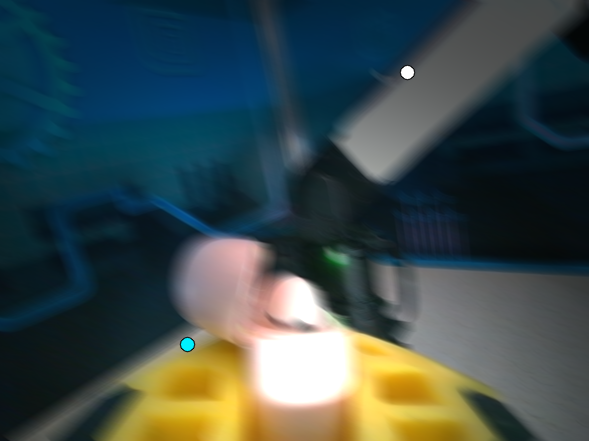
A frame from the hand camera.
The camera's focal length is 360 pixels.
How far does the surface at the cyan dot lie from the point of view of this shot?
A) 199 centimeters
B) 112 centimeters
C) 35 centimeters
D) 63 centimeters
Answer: D
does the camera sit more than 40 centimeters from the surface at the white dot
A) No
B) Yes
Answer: A
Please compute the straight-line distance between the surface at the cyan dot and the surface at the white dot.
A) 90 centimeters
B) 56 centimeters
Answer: B
